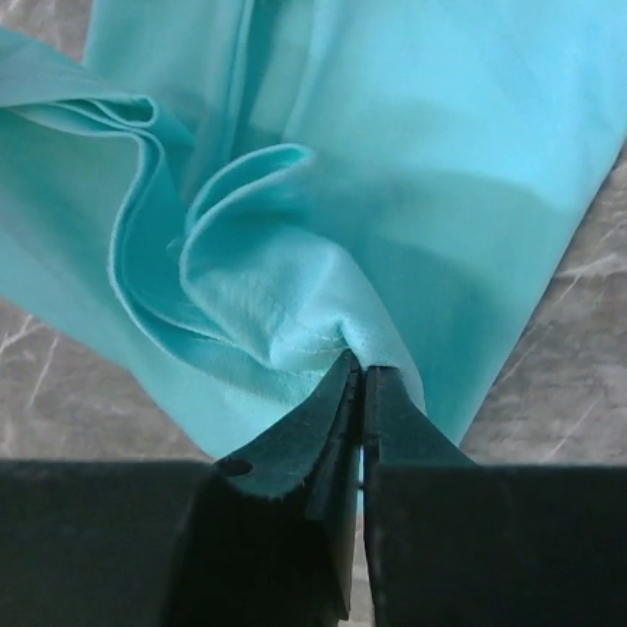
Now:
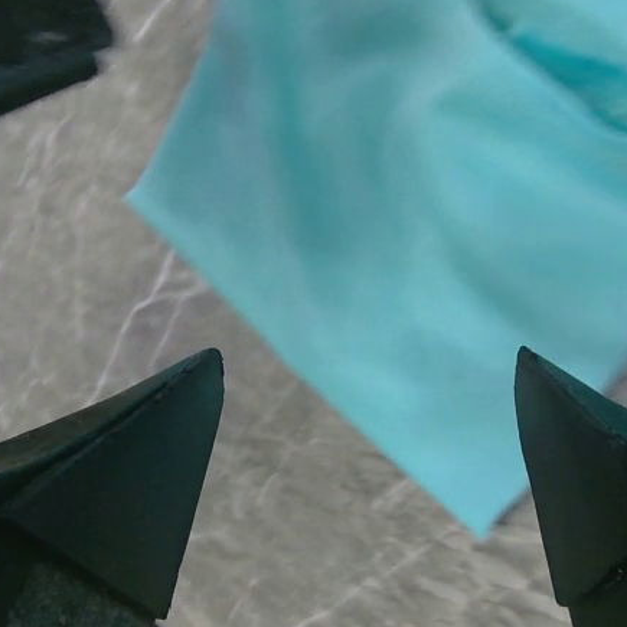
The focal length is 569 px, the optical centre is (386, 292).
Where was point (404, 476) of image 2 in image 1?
hidden
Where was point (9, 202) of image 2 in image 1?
out of view
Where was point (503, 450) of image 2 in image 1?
hidden
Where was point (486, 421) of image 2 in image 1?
hidden
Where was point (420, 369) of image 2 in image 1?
hidden
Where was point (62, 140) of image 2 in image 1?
out of view
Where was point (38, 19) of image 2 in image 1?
moved
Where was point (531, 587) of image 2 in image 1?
hidden
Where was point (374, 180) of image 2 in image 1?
hidden
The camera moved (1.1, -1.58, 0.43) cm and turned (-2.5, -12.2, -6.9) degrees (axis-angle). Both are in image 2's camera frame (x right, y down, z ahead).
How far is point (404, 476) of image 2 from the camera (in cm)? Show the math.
Match in image 1: hidden, so can't triangulate
Estimated depth ≈ 26.2 cm
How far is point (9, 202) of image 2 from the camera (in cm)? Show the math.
Match in image 1: out of view, so can't triangulate
Estimated depth ≈ 39.1 cm
